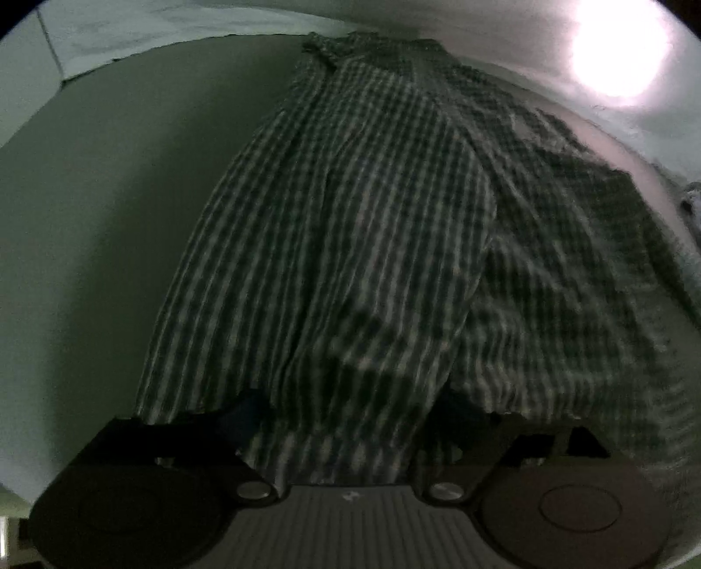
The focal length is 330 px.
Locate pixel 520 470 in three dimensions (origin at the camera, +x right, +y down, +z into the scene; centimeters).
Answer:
(3.6, 3.6, 6.0)

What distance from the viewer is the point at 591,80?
0.38m

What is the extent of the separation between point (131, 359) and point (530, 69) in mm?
681

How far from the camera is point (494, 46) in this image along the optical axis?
1.255 ft

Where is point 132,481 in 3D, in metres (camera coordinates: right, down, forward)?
(-0.051, 0.039, 0.053)

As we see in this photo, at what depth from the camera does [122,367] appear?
0.15 meters

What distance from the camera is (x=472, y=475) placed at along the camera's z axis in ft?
0.20

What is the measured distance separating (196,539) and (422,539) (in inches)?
1.63

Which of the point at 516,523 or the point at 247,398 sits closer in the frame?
the point at 516,523

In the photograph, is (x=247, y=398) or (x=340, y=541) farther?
(x=247, y=398)

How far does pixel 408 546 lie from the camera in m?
0.04

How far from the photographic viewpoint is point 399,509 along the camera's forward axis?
0.175ft

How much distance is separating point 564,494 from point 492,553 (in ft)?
0.07

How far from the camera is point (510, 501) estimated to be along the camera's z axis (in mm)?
51

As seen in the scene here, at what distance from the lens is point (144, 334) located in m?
0.16

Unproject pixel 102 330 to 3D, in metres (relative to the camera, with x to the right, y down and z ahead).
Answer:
(-0.162, 0.014, 0.160)

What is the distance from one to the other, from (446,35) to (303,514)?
61.5 cm

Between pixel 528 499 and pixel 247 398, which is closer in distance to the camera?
pixel 528 499

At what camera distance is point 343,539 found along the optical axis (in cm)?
4.6
